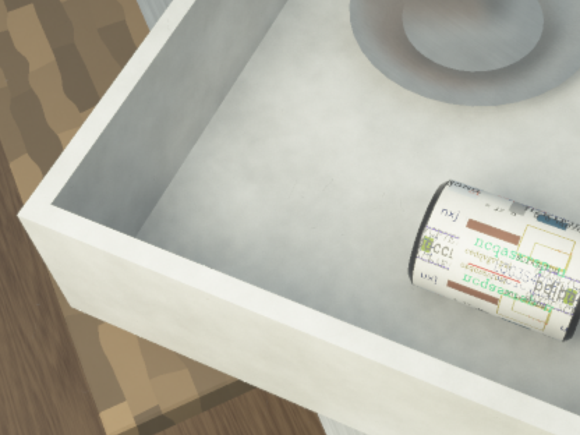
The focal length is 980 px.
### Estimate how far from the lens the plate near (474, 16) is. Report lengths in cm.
approx. 78.3 cm

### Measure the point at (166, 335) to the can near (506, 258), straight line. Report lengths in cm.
approx. 22.2 cm

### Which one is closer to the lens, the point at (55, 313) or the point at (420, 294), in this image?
the point at (420, 294)

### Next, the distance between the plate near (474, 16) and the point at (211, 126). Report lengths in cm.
approx. 23.2 cm

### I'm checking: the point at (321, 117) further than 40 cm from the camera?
yes

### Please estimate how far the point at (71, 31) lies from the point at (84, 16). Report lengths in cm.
approx. 1.9 cm

